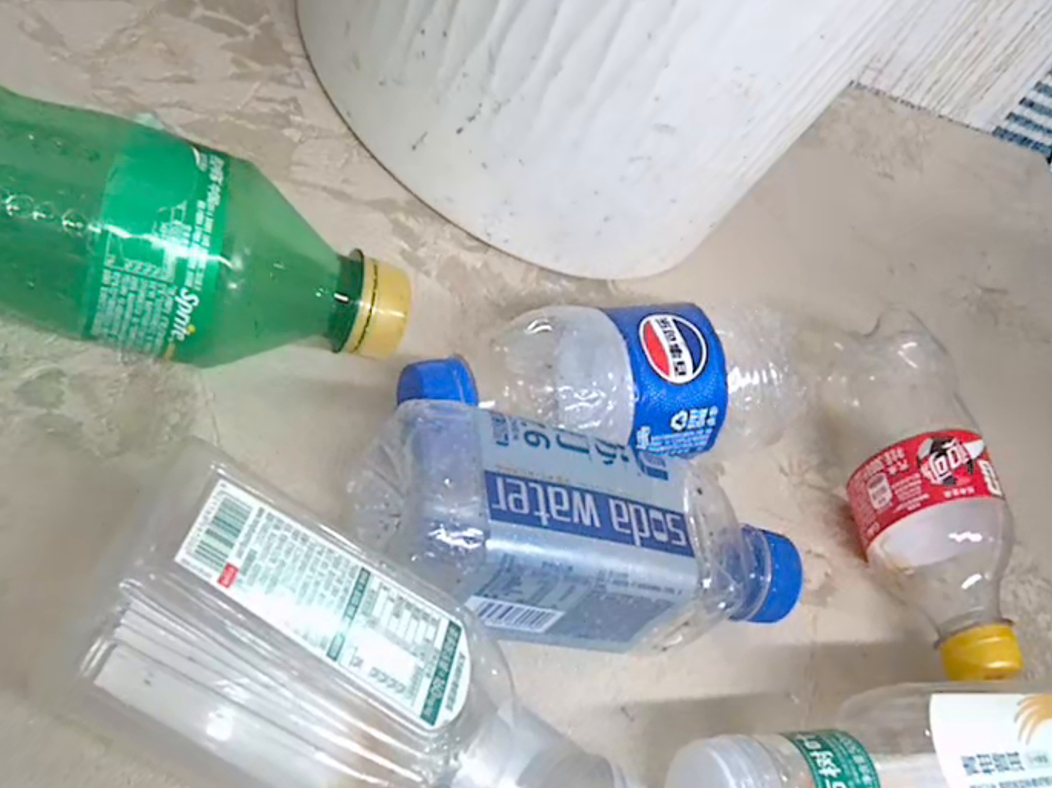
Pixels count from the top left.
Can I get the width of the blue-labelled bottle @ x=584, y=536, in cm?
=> roughly 6.4 centimetres
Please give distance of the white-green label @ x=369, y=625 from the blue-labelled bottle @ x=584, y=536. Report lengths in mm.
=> roughly 79 millimetres
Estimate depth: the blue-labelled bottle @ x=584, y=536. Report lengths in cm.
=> roughly 30.8 centimetres
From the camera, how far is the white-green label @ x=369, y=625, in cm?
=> roughly 25.0 centimetres
